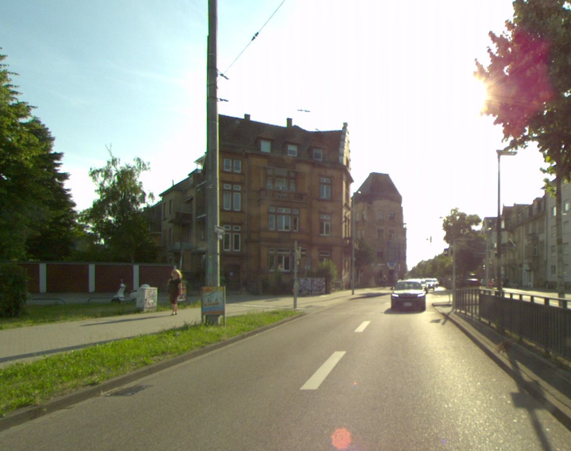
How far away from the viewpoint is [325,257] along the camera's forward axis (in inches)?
1581

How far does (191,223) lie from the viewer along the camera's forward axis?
5561 cm

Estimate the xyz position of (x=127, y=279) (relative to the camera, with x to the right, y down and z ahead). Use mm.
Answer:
(-11895, 4566, 35830)

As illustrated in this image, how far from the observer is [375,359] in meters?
7.88

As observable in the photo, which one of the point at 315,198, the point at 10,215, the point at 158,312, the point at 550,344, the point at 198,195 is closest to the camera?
the point at 550,344

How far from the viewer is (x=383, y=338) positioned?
10.4m

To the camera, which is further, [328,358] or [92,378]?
[328,358]

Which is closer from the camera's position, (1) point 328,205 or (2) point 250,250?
(2) point 250,250

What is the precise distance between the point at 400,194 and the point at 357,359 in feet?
229

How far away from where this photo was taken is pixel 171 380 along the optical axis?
751cm

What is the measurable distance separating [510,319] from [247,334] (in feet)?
24.4

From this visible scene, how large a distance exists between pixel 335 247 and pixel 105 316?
26831 millimetres

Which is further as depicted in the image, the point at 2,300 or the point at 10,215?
the point at 10,215

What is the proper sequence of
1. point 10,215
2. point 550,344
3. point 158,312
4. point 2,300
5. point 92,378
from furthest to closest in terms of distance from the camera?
1. point 10,215
2. point 158,312
3. point 2,300
4. point 92,378
5. point 550,344

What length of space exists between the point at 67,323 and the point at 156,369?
7.61 metres

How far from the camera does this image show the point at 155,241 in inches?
2480

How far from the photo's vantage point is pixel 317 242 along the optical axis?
40.0 meters

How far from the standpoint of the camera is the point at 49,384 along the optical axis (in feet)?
22.7

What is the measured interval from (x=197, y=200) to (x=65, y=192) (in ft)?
57.1

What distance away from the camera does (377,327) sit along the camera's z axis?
1272 centimetres

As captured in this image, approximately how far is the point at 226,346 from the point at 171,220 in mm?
47038

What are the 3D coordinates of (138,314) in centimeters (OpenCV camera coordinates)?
(-523, 347, 1668)

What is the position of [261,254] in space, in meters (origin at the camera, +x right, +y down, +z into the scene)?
(-1.69, 2.71, 37.16)
